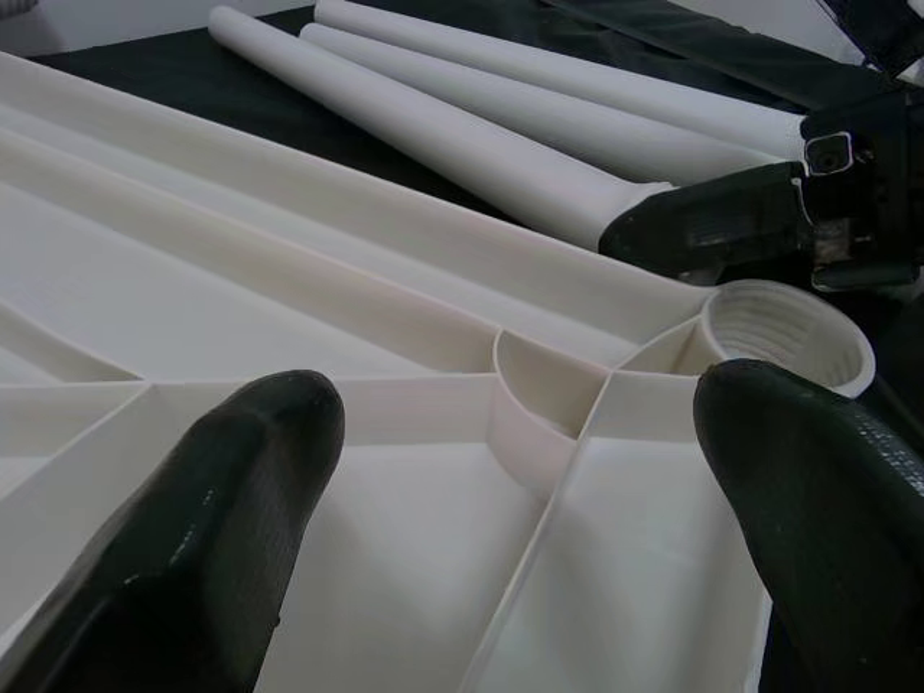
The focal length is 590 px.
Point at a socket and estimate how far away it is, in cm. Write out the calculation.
Pixel: (786, 328)
Endpoints: (698, 323), (869, 346)
Span in the image = √((869 - 698)² + (346 - 323)²) = 173 px
Actual span ≈ 5.6 cm
Distance = focal length · actual span / span in the image = 590 · 5.6 / 173 = 19.1 cm
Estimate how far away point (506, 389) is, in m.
0.166
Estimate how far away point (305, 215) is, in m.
0.242
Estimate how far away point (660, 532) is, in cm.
15.0
